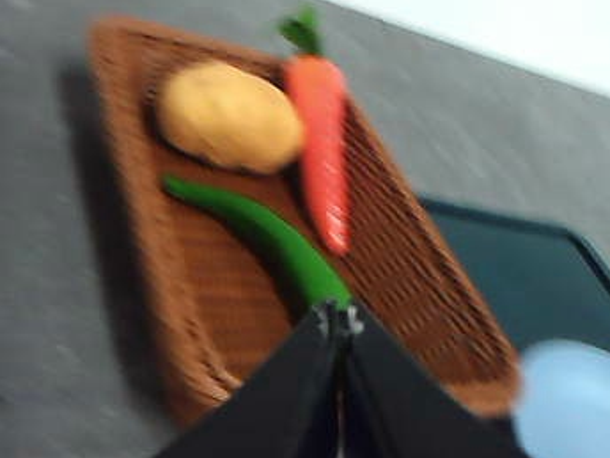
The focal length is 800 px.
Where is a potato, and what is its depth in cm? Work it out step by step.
Pixel: (231, 116)
Edges: (157, 87), (301, 149)
Span in the image = √((301 − 157)² + (149 − 87)²) = 157 px
Real span ≈ 9.5 cm
Distance = focal length × real span ÷ span in the image = 800 × 9.5 ÷ 157 = 48.4 cm
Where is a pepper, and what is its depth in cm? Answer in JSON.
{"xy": [265, 240], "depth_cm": 44.8}
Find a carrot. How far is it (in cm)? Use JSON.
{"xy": [321, 144], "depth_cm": 51.5}
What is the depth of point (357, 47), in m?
0.83
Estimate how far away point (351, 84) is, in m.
0.75
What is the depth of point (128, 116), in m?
0.41
